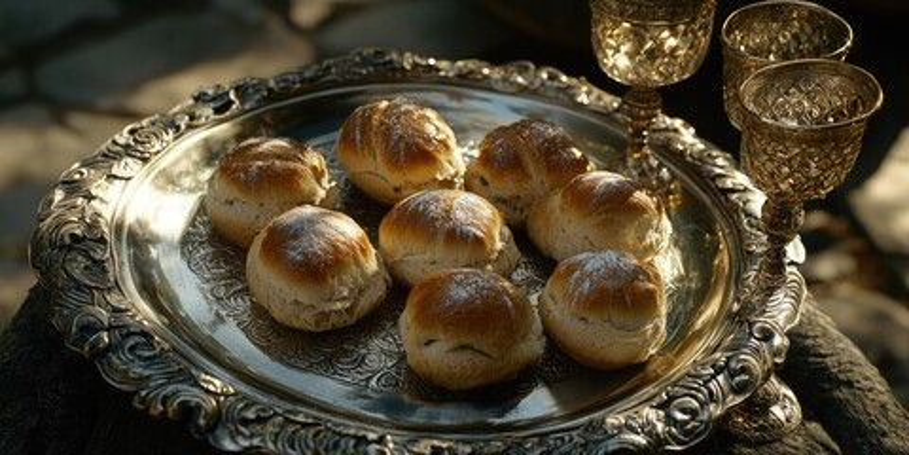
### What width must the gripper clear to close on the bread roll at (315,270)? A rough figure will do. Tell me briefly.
About 2 inches across.

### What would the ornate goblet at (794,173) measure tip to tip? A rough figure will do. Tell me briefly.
Somewhere around 6 inches.

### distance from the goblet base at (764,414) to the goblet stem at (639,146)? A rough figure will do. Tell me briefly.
roughly 5 inches

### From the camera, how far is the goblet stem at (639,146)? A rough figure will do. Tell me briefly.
Maybe 34 inches.

